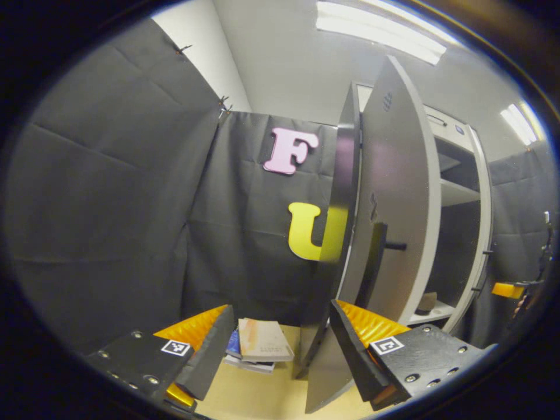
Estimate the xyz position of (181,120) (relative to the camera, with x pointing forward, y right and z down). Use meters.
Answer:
(0.735, -0.489, -0.510)

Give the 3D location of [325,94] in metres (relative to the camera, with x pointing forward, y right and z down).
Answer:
(2.000, 0.614, -1.758)

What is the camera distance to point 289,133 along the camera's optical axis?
1096mm

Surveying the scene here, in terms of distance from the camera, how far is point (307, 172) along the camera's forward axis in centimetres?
106.9

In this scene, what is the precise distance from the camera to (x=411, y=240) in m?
0.16

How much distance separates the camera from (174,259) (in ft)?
2.60

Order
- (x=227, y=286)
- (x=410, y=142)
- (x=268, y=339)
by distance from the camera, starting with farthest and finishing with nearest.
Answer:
(x=227, y=286)
(x=268, y=339)
(x=410, y=142)

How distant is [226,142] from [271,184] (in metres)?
0.43

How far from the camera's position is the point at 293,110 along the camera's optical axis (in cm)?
252.0

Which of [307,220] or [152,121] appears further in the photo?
[307,220]

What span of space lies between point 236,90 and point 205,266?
2.24 m

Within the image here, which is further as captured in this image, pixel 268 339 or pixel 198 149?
pixel 198 149

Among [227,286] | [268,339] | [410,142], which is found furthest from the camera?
[227,286]

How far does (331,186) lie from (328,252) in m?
0.62

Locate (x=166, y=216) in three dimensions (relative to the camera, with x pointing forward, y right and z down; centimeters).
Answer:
(74.5, -52.3, 3.1)

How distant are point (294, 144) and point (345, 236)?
873 mm

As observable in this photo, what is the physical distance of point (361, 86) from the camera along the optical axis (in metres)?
0.45

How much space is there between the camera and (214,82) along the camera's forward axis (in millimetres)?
1258

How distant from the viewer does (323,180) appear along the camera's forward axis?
1065mm

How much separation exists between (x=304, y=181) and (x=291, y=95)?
1988mm

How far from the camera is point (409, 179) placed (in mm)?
182

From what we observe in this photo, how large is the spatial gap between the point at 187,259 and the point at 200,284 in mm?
171

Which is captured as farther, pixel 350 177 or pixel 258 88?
pixel 258 88
